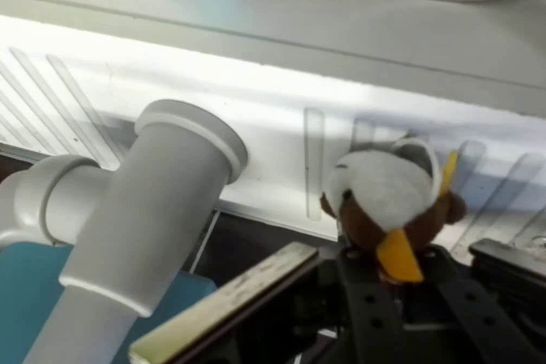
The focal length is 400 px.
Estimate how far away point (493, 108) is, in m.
0.120
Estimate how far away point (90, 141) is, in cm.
21.6
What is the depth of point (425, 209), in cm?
13.4
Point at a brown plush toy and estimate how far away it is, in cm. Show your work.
Position in the image: (392, 206)
Edges: (338, 161), (441, 227)
Size in the image = √((441 − 338)² + (227 − 161)²) = 122 px
True size ≈ 4.3 cm
Depth = focal length × true size / size in the image = 400 × 4.3 / 122 = 14.1 cm
